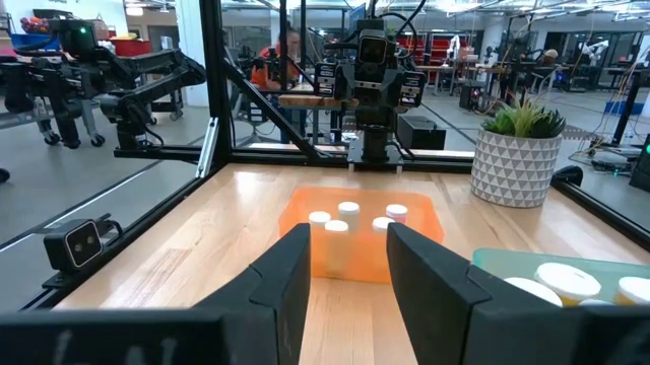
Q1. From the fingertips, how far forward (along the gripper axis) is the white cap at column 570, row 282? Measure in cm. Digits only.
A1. 13.8

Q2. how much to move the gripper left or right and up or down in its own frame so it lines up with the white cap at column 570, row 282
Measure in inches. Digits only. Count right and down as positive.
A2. (7.9, 4.8)

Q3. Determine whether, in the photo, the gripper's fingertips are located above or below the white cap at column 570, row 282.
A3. above

